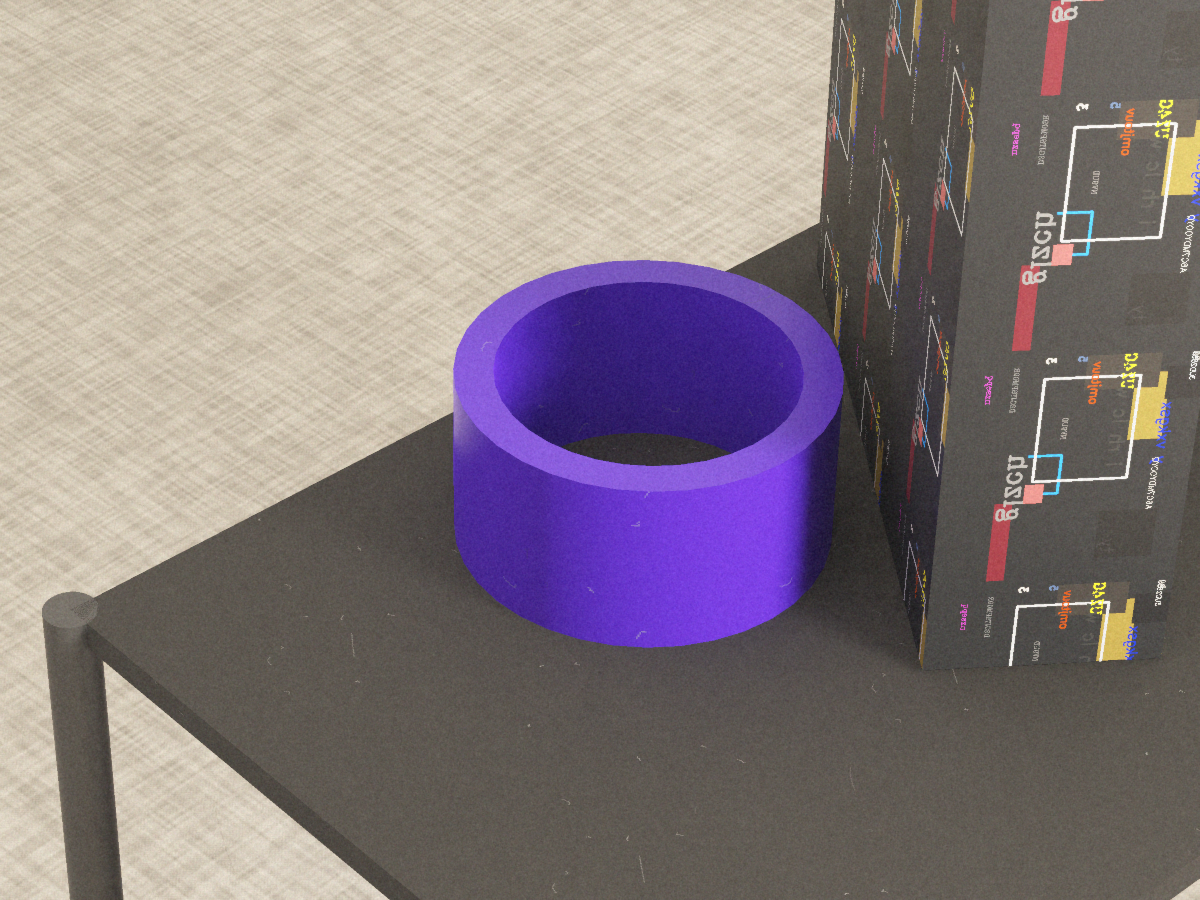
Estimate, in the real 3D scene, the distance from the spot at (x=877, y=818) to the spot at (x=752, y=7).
95.0 centimetres
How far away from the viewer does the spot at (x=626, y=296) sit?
90.2 centimetres
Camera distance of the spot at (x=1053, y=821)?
81.6 centimetres
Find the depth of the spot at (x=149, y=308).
150.9 centimetres
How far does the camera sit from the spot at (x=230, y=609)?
87.0 centimetres
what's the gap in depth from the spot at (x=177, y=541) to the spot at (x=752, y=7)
33.2 centimetres
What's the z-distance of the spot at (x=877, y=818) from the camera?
81.6 centimetres
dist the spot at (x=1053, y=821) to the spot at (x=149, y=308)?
76.7 centimetres
